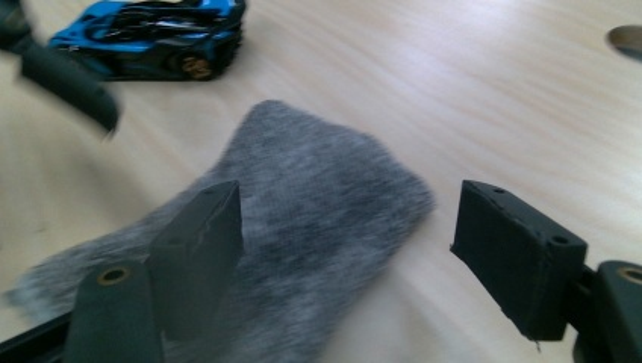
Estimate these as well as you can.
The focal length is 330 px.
Depth estimate for pixel (398,74), please. Report lengths in inches.
Answer: 9 inches.
camera-to-pixel (520,195) minus camera-to-pixel (438,309)? Report lengths in inches.
Answer: 1 inch.
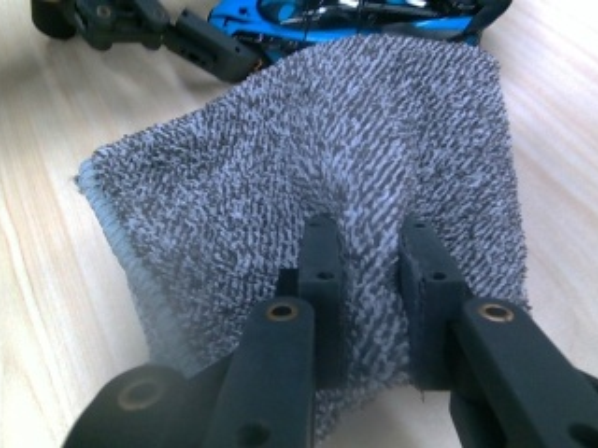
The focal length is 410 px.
Depth estimate for pixel (555,45), please. Report lengths in inches.
Answer: 7 inches.
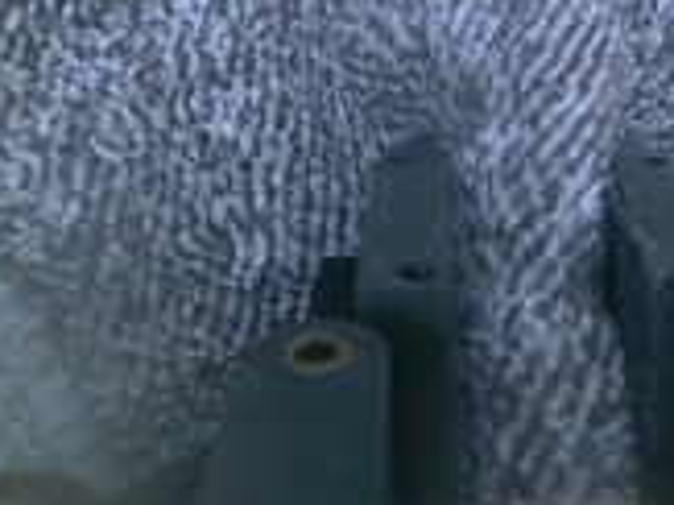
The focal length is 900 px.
Depth estimate for pixel (35,64), please. Report lengths in inches.
Answer: 4 inches.
